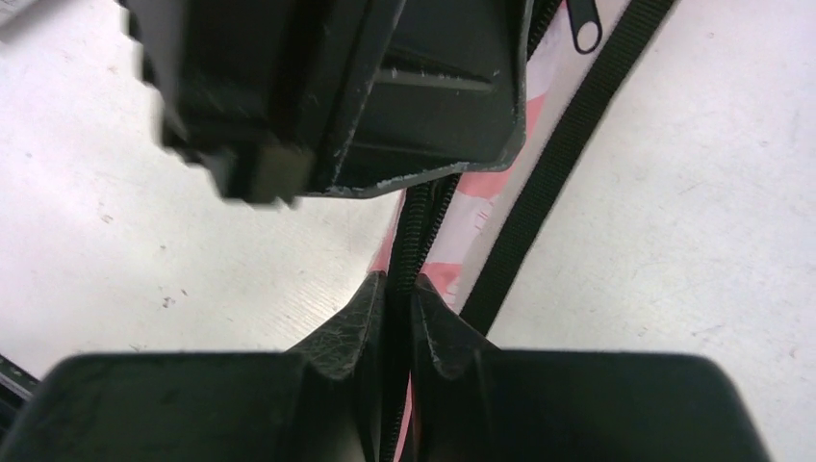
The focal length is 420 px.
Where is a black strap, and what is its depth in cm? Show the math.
Location: (528, 218)
Edge pixels: (543, 147), (574, 164)
Apparent size = sqrt((574 - 543)^2 + (164 - 147)^2) = 35 px
Actual size ≈ 2.6 cm
Distance = focal length * actual size / apparent size = 420 * 2.6 / 35 = 31.2 cm
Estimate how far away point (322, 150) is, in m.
0.07
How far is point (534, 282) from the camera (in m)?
0.30
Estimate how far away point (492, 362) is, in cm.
3.4
